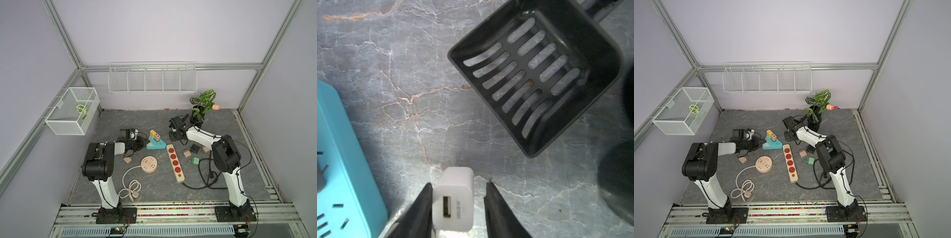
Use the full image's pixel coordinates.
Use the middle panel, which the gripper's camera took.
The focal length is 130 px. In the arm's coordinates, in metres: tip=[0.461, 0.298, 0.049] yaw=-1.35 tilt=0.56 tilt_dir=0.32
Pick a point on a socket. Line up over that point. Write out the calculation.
Socket: at (335, 164)
Where the gripper would land: (460, 175)
Error right in the picture ≈ -0.097 m
Error up in the picture ≈ 0.016 m
Picture right, in the arm's axes = (cos(yaw), sin(yaw)) = (cos(-1.35), sin(-1.35)) = (0.219, -0.976)
Picture up, in the arm's axes = (-sin(yaw), cos(yaw)) = (0.976, 0.219)
Move = error right · picture right + error up · picture up = -0.097 · (0.219, -0.976) + 0.016 · (0.976, 0.219) = (-0.006, 0.098) m
Target = tip + move = (0.461, 0.298) + (-0.006, 0.098) = (0.455, 0.396) m
Length of the move = √((-0.006)² + 0.098²) = 0.098 m
Lined up before the move (within 0.02 m)? 0.098 ≥ 0.02, so no
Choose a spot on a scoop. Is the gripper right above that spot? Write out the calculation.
Scoop: at (600, 67)
Where the gripper would land: (460, 175)
Error right in the picture ≈ 0.121 m
Error up in the picture ≈ 0.093 m
Picture right, in the arm's axes = (cos(yaw), sin(yaw)) = (cos(-1.35), sin(-1.35)) = (0.219, -0.976)
Picture up, in the arm's axes = (-sin(yaw), cos(yaw)) = (0.976, 0.219)
Move = error right · picture right + error up · picture up = 0.121 · (0.219, -0.976) + 0.093 · (0.976, 0.219) = (0.117, -0.098) m
Target = tip + move = (0.461, 0.298) + (0.117, -0.098) = (0.578, 0.200) m
Length of the move = √(0.117² + (-0.098)²) = 0.153 m
Lined up (within 0.02 m)? 0.153 ≥ 0.02, so no
